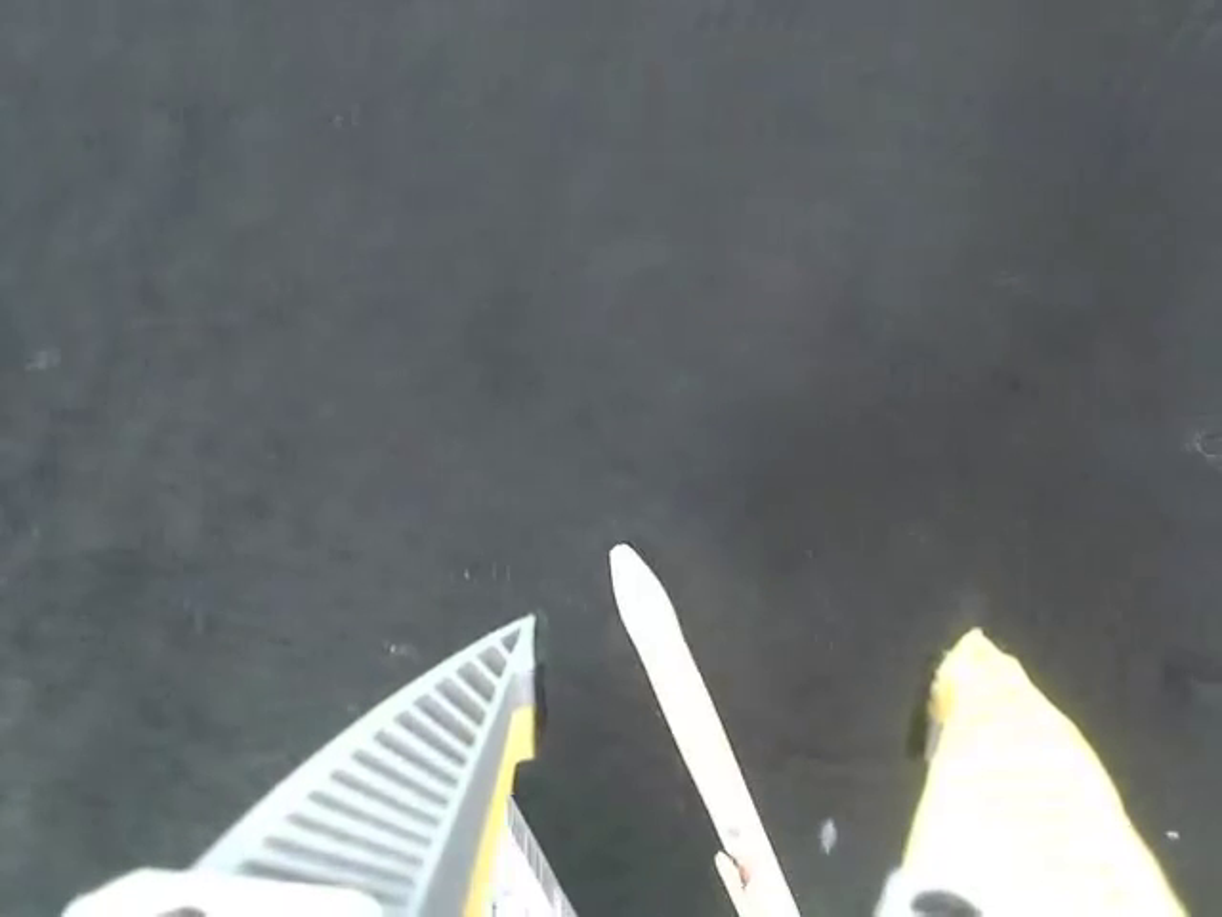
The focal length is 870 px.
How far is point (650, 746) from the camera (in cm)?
22.4
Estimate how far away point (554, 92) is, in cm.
17.5
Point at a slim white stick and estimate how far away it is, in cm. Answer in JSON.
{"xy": [673, 709], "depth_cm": 22.0}
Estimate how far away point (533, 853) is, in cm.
22.5
